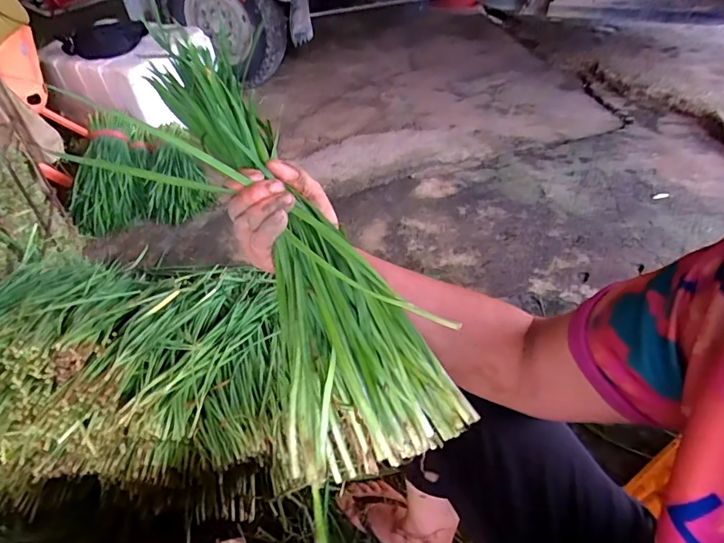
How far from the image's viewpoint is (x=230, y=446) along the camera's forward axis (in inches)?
24.08

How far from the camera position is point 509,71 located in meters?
1.951

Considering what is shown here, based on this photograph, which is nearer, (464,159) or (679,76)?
(464,159)

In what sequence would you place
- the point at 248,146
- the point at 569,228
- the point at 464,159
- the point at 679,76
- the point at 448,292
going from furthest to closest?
the point at 679,76 → the point at 464,159 → the point at 569,228 → the point at 448,292 → the point at 248,146

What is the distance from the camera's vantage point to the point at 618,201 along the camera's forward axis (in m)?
1.270

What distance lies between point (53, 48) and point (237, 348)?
4.596 ft

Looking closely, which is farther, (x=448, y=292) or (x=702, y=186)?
(x=702, y=186)

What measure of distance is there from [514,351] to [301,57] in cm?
199.9

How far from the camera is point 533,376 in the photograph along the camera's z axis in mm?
375

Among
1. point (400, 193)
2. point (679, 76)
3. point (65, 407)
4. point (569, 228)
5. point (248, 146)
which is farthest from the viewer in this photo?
point (679, 76)

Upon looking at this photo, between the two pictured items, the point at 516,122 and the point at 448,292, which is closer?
the point at 448,292

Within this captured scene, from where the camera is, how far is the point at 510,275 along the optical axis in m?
1.116

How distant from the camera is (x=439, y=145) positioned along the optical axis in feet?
5.158

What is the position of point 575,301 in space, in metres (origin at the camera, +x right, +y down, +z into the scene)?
(0.489, 0.069, 1.045)

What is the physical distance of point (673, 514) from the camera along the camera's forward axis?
214 millimetres

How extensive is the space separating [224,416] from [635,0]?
1653 millimetres

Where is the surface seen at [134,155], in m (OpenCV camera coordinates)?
(-0.746, -0.380, 1.494)

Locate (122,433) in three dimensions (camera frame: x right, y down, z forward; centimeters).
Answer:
(-32.1, 21.7, 61.0)

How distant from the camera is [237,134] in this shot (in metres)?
0.361

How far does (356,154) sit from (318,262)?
1.310 metres

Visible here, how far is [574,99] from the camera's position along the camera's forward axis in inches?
68.34

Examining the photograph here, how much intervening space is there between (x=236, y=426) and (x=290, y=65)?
1835 mm

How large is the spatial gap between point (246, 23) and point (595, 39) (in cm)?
144.3
